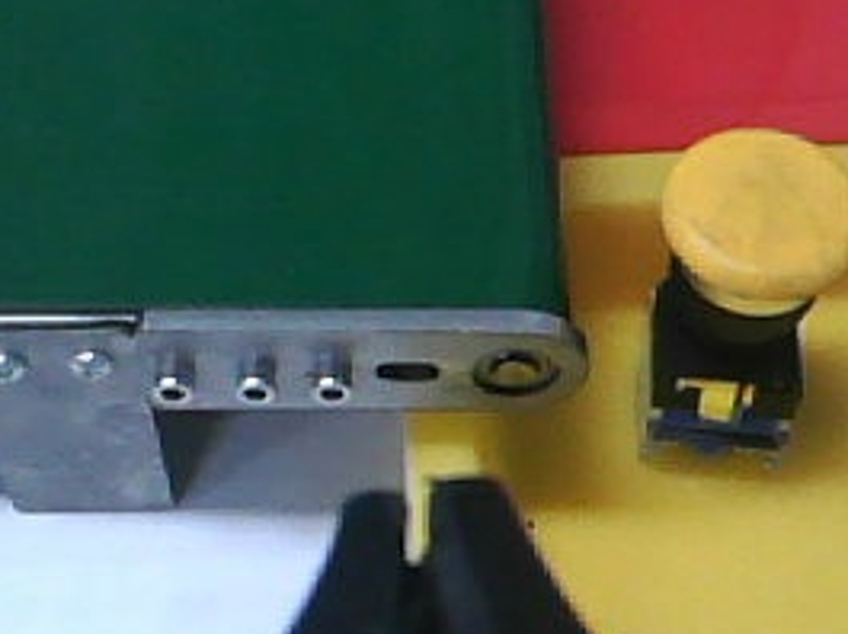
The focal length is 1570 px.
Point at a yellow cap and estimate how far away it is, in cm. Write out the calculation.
Position in the image: (760, 203)
Edges: (707, 138), (815, 290)
Span in the image = sqrt((815 - 707)^2 + (290 - 138)^2) = 186 px
True span: about 3.6 cm
Distance from the camera = focal length * true span / span in the image = 1570 * 3.6 / 186 = 30.4 cm
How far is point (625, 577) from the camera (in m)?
0.322
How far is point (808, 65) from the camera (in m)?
0.410
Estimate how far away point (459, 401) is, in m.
0.295
